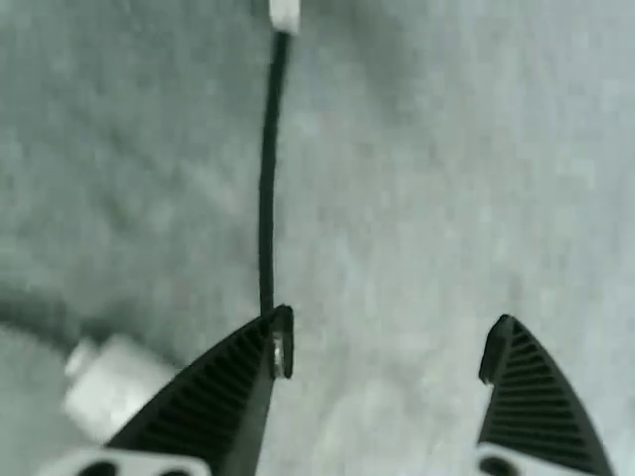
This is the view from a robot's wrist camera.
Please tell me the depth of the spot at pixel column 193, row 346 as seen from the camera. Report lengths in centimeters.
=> approximately 19.3 cm
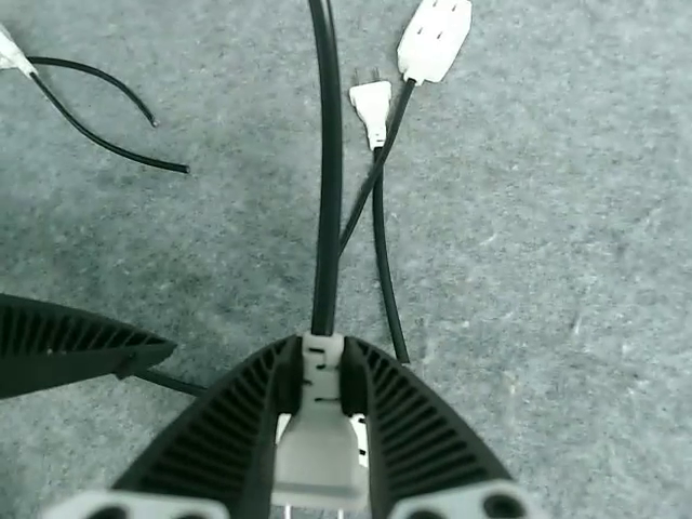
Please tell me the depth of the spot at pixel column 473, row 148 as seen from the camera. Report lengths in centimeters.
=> approximately 26.9 cm
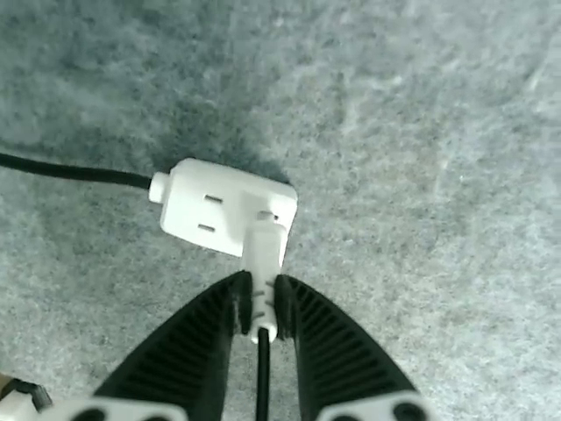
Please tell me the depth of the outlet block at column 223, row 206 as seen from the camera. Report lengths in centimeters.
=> approximately 15.4 cm
